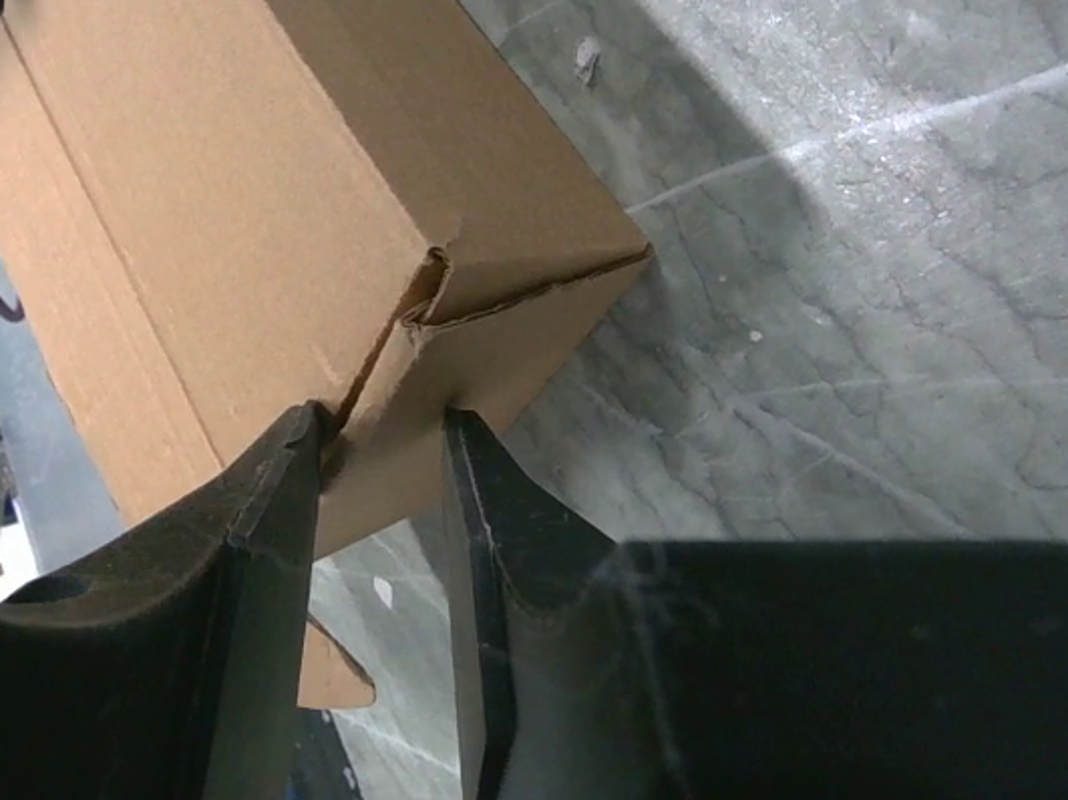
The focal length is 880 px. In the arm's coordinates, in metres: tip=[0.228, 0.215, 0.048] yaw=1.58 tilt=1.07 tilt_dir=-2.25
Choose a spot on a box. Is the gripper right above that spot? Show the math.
Box: pixel (300, 212)
Going straight down, the gripper lands at: (395, 424)
Offset right in the image ≈ -0.006 m
Offset up in the image ≈ 0.037 m
Image right, in the arm's axes = (cos(yaw), sin(yaw)) = (cos(1.58), sin(1.58)) = (-0.009, 1.000)
Image up, in the arm's axes = (-sin(yaw), cos(yaw)) = (-1.000, -0.009)
Move = offset right × image right + offset up × image up = -0.006 × (-0.009, 1.000) + 0.037 × (-1.000, -0.009) = (-0.037, -0.006) m
New position = tip + move = (0.228, 0.215) + (-0.037, -0.006) = (0.191, 0.209) m
Length of the move = √((-0.037)² + (-0.006)²) = 0.037 m
Lined up (within 0.02 m)? 0.037 ≥ 0.02, so no
